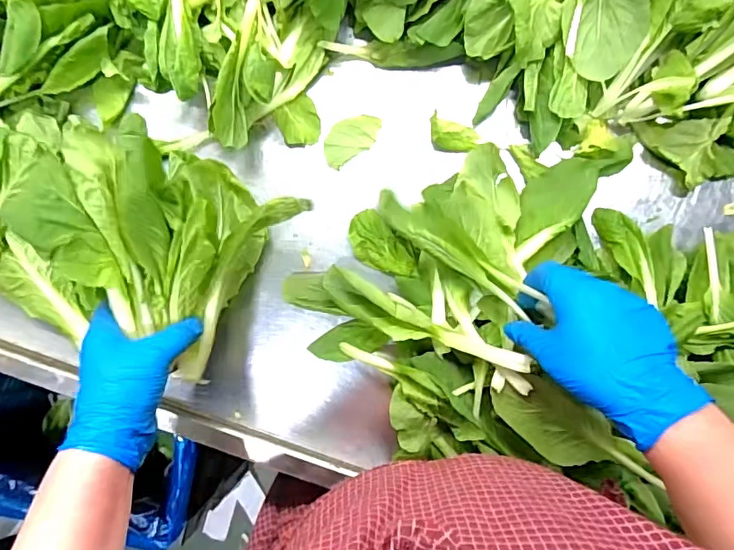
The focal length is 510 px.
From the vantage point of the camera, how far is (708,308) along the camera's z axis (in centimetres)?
45.9

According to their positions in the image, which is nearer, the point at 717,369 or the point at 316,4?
the point at 717,369

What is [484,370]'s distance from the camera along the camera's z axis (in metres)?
0.463

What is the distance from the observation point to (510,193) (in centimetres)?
49.9

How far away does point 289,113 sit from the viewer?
0.540 meters

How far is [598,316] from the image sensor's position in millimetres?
361

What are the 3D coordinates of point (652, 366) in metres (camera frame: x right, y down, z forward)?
(0.192, 0.062, 0.345)

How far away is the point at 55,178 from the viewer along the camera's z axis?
1.282ft

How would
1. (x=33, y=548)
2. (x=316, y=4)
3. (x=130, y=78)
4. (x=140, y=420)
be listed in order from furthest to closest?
(x=130, y=78) → (x=316, y=4) → (x=140, y=420) → (x=33, y=548)

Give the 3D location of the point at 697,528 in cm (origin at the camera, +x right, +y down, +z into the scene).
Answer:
(20.7, 15.9, 32.1)

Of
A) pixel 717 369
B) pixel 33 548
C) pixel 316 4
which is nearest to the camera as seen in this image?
pixel 33 548

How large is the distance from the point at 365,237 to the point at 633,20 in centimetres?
32.0

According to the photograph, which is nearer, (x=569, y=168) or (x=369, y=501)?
(x=369, y=501)

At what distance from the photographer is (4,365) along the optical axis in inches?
20.11

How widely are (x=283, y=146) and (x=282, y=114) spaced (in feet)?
0.105

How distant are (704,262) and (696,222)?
5.4 cm

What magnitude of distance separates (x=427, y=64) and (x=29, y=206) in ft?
1.256

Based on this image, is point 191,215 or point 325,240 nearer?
point 191,215

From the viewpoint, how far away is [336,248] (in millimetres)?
533

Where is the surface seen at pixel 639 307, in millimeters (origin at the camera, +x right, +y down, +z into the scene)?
(197, 24, 371)

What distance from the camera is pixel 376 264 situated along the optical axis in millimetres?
523

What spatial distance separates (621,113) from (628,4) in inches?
3.87

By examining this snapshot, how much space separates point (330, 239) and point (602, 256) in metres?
0.274
